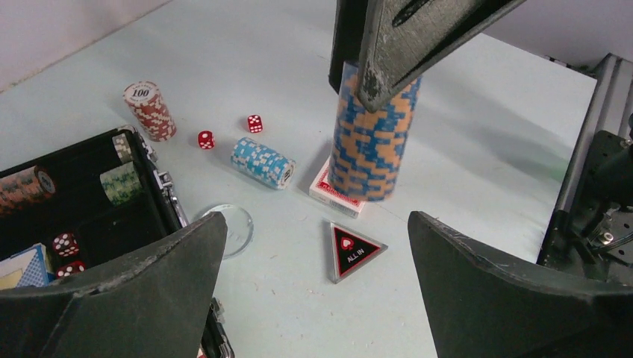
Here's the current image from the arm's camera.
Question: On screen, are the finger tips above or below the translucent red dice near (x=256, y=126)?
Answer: In the frame, the finger tips are below the translucent red dice near (x=256, y=126).

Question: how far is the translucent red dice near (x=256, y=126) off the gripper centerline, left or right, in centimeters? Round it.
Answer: It comes to 8 cm to the left.

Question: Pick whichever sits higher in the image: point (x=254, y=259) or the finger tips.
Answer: In the image, the finger tips appear higher than point (x=254, y=259).

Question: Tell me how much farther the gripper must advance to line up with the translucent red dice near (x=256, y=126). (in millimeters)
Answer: Around 246 mm forward.

